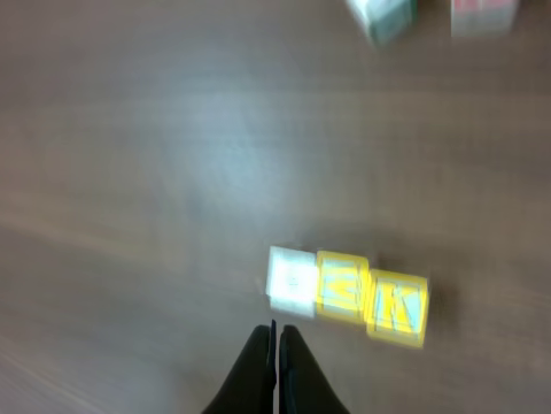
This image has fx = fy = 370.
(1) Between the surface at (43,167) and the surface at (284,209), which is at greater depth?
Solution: The surface at (43,167).
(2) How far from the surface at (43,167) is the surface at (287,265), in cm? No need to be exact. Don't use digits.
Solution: Twenty-eight centimetres.
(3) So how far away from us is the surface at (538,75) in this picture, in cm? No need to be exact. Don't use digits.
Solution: Nineteen centimetres.
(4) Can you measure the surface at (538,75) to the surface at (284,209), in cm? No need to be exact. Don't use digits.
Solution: Sixteen centimetres.
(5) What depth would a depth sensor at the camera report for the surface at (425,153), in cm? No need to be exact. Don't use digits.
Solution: Twenty-two centimetres.
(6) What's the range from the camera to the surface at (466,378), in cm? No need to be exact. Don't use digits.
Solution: Twenty-one centimetres.
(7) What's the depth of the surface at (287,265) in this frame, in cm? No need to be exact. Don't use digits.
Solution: Twenty-two centimetres.
